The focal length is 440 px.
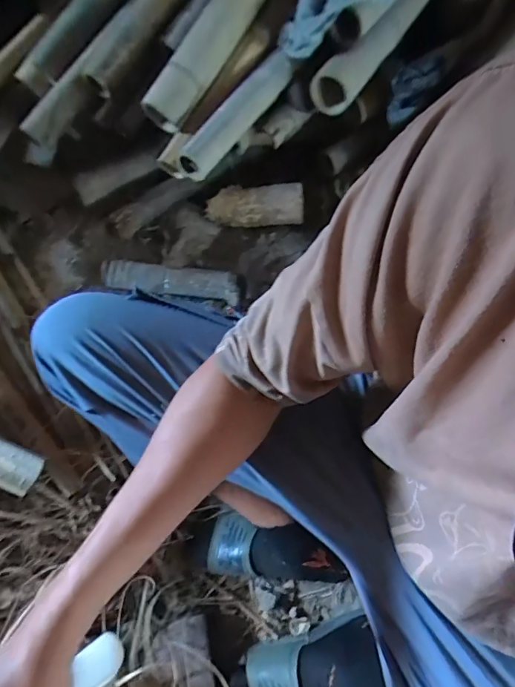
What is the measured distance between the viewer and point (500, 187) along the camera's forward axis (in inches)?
7.50

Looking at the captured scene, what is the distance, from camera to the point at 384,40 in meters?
0.793

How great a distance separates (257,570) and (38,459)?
0.346 meters

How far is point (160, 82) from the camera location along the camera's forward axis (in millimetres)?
726

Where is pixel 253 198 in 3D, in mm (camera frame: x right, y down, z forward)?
(-8, -292, 889)

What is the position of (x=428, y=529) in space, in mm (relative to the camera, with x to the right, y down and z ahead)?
(152, 165, 392)

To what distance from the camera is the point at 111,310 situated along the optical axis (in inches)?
19.55

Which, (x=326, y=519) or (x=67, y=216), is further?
(x=67, y=216)

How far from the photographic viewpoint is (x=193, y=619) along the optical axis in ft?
2.154

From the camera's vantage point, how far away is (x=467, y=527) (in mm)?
346

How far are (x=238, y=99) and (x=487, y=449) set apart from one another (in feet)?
2.224

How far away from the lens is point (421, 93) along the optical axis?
833mm

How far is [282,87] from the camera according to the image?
772 mm

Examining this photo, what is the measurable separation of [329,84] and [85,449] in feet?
2.418

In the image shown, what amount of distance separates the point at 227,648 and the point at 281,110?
3.009 ft

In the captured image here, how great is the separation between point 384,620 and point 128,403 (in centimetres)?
33.3

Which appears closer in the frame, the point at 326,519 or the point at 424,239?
the point at 424,239

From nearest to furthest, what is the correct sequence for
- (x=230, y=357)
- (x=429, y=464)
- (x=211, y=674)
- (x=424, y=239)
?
1. (x=424, y=239)
2. (x=429, y=464)
3. (x=230, y=357)
4. (x=211, y=674)

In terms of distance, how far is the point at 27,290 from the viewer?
0.878m

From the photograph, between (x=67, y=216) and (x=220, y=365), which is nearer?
(x=220, y=365)

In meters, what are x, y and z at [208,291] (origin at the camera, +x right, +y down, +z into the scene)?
(-0.096, -0.101, 0.871)

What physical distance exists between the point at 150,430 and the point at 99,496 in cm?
31.5

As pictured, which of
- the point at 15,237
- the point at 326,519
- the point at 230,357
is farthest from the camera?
the point at 15,237
